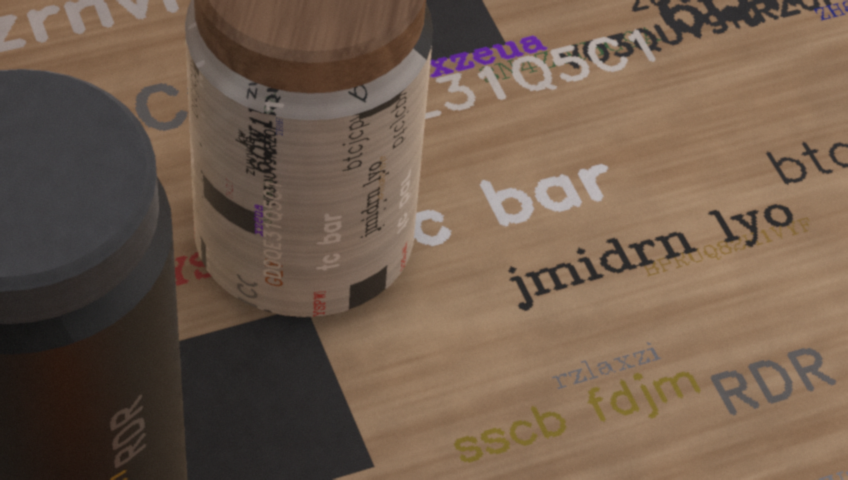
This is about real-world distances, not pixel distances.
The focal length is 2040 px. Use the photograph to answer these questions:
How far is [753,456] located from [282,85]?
0.17 meters

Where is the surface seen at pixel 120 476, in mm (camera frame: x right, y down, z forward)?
(-69, 54, 462)

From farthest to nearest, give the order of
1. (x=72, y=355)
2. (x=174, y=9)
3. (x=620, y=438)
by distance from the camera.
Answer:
(x=174, y=9)
(x=620, y=438)
(x=72, y=355)

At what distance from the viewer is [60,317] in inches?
16.23

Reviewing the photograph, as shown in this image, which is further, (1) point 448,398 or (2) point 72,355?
(1) point 448,398

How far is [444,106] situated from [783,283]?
11.7 centimetres

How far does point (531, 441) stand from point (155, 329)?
0.15 meters

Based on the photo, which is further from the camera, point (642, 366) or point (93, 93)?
point (642, 366)

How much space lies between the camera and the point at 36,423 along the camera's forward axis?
0.43 meters

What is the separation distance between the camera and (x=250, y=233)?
21.40 inches

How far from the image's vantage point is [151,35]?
0.64m

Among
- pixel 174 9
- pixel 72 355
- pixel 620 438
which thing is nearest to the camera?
pixel 72 355

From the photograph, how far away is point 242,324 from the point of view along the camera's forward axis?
57.2 cm

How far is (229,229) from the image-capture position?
548 mm

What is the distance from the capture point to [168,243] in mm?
430

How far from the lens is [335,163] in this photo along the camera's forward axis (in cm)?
51.7

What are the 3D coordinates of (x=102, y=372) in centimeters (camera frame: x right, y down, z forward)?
(-6.7, 2.8, 42.7)

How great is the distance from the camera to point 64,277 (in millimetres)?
401

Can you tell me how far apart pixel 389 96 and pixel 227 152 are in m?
0.05

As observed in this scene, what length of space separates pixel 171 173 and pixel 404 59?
0.12m

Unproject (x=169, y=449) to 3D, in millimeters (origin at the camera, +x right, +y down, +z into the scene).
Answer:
(-60, 49, 478)

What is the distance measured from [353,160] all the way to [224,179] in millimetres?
37
